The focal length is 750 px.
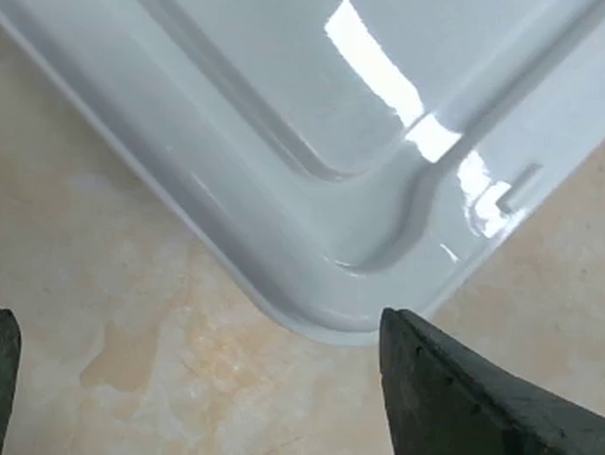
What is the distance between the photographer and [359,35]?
0.192m

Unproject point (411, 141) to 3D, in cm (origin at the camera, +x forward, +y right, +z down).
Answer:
(19.9, 2.7, -2.2)

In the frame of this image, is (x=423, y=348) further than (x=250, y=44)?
No

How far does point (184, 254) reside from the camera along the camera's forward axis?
1.091 ft

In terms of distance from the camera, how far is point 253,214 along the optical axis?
0.619 feet

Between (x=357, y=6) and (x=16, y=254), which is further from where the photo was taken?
(x=16, y=254)

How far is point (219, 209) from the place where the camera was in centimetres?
18.8

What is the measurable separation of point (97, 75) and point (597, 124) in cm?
13.4

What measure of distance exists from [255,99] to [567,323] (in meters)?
0.258

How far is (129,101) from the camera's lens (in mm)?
177

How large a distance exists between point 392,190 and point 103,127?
0.248 ft

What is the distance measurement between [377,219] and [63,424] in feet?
0.638

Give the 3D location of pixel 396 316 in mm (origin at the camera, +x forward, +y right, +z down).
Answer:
(141, 17, 16)

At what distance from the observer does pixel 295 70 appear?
0.187 metres

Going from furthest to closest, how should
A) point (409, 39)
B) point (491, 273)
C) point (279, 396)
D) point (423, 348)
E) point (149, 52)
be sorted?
point (491, 273) > point (279, 396) > point (409, 39) > point (149, 52) > point (423, 348)

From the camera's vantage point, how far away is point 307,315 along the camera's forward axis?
0.192 metres

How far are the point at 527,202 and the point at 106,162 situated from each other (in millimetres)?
186

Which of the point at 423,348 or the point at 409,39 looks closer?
the point at 423,348

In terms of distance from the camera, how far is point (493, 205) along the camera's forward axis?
204 millimetres

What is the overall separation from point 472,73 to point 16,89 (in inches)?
7.88

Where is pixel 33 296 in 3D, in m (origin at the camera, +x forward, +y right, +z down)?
(0.314, -0.117, 0.030)

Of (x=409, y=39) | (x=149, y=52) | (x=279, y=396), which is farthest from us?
(x=279, y=396)

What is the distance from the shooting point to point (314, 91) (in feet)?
0.621
